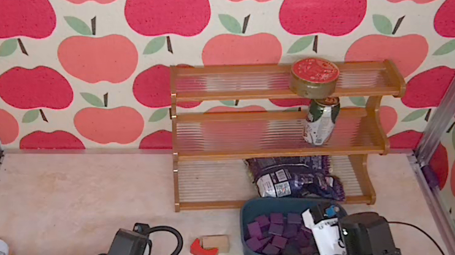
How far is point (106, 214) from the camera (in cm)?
110.5
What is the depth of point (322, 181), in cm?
107.2
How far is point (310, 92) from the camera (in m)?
0.92
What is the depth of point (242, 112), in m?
1.16
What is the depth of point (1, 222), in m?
1.10
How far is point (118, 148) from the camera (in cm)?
126.9
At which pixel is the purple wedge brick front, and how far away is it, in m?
(254, 232), 1.040 m
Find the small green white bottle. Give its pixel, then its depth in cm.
(319, 127), 98.4 cm
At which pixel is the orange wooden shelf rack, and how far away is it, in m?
(241, 131), 1.218 m
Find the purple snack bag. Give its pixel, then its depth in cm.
(276, 176), 108.3 cm
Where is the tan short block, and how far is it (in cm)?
(222, 242), 102.8 cm
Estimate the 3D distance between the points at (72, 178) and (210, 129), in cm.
38.9
